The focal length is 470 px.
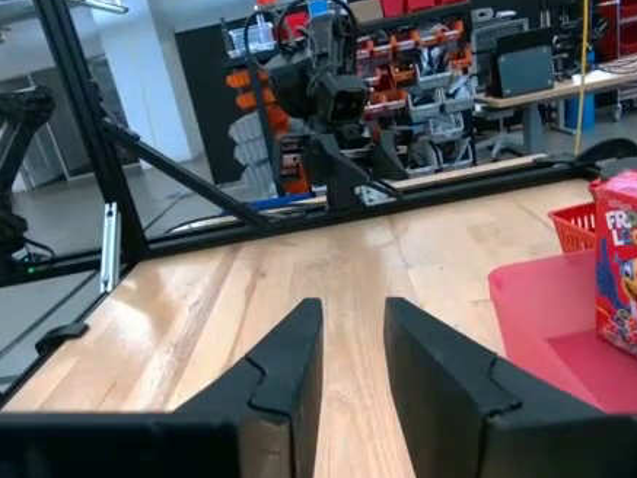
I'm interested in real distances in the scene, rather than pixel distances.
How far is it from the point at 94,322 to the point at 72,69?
38.1cm

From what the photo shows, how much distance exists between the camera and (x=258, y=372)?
0.069 metres

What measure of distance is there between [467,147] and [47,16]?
1.954 metres

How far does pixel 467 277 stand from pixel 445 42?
1.920m

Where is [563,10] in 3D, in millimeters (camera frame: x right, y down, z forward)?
(2036, -1899, 3936)

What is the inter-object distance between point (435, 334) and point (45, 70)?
205.38 inches

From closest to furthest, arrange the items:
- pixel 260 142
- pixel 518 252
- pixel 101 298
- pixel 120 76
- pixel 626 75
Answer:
pixel 518 252, pixel 101 298, pixel 626 75, pixel 260 142, pixel 120 76

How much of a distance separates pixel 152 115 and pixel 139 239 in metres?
4.402

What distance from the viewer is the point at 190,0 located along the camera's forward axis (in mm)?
4452

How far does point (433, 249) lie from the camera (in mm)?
595

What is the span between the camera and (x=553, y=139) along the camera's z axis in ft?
12.868

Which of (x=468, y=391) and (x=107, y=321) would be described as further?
(x=107, y=321)

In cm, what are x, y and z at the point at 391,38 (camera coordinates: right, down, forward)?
(33.4, -92.3, 216.9)

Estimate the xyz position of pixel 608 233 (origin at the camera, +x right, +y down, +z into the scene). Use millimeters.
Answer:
(205, -4, 337)

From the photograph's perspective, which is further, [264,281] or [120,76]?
[120,76]

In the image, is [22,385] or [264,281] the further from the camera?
[264,281]

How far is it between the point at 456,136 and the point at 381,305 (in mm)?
1919

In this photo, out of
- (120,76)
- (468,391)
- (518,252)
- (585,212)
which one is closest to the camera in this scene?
(468,391)

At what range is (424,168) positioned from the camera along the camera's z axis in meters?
2.332

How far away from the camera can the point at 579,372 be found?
34.2 centimetres

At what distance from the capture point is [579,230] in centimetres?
44.5

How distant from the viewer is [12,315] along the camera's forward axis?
3.015 m

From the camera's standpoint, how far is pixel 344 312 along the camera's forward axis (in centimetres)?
49.4
